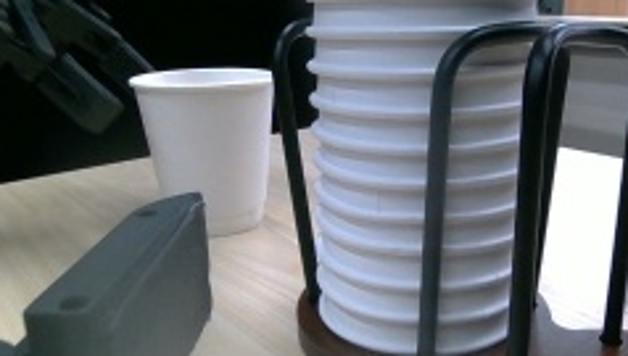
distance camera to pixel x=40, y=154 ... 111.1 centimeters
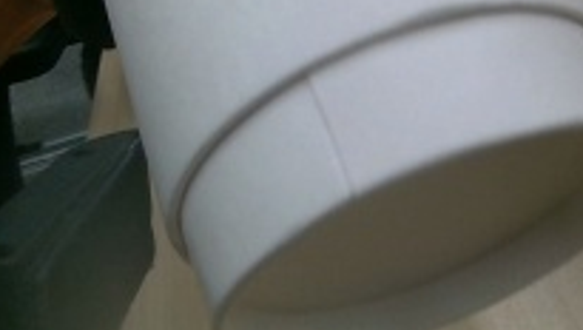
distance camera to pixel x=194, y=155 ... 5.8 centimeters
